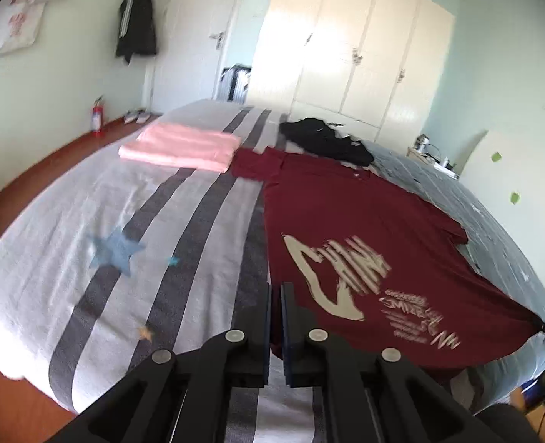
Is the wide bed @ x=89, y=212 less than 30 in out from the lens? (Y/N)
Y.
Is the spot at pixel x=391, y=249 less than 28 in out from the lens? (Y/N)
Y.
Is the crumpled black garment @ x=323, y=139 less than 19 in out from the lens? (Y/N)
N.
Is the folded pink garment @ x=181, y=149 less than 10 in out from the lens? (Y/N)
N.
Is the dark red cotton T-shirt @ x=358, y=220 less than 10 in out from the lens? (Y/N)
N.
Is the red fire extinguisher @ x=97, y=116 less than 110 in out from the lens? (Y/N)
Y.
